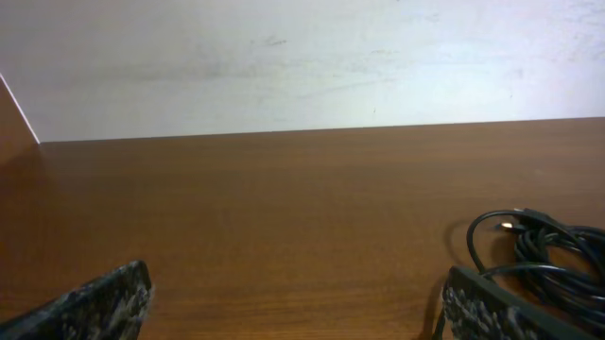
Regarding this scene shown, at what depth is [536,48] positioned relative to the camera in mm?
546

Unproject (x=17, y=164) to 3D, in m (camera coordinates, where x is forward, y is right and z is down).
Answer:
(0.546, -0.515, -0.011)

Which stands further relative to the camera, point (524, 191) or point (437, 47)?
point (437, 47)

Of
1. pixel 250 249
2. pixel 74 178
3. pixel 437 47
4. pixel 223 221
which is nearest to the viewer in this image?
pixel 250 249

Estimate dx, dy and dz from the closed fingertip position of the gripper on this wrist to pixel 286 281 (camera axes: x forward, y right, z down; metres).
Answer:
(0.207, -0.016, 0.076)

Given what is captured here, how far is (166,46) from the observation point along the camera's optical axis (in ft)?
1.758

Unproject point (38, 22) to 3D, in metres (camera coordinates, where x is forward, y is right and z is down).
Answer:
(0.513, -0.448, -0.251)

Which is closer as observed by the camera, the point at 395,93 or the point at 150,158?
the point at 150,158

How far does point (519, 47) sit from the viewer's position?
21.49 inches

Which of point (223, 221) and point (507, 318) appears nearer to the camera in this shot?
point (507, 318)

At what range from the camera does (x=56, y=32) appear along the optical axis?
522 millimetres

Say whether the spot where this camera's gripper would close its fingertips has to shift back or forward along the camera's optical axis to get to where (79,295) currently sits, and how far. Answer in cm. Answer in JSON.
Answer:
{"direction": "back", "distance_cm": 2.7}

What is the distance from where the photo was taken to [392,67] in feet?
1.840

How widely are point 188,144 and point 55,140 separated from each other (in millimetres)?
292

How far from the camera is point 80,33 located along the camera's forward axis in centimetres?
52.4

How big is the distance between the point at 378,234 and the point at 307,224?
8.5cm

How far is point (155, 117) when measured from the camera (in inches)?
23.74

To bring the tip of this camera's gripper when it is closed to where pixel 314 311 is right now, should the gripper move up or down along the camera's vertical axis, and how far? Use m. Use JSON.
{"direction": "down", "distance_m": 0.091}

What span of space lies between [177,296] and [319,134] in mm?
394

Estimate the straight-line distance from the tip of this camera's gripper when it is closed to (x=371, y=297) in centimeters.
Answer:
21.4

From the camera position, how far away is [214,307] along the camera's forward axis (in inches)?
11.03

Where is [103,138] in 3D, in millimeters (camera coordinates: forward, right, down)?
(625, -411, -67)

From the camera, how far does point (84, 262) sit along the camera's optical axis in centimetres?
33.5

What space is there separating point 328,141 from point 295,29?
20.3cm

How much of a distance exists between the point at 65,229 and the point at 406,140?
0.537m

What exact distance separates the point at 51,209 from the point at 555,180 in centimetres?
70.9

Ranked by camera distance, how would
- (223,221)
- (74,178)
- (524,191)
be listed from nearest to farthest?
(223,221), (524,191), (74,178)
